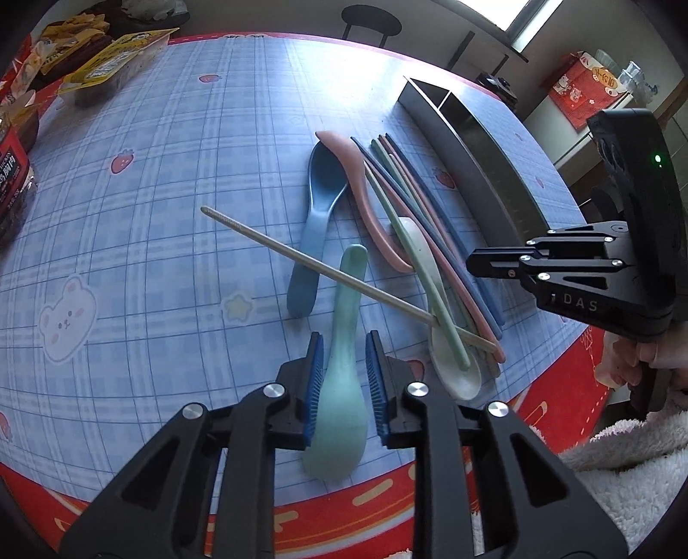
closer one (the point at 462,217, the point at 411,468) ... point at 411,468
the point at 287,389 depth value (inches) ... 3.0
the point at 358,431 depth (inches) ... 5.1
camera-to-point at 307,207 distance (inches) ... 7.6
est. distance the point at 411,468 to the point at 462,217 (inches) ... 9.0
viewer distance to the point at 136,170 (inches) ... 6.2
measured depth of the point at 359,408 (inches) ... 5.5
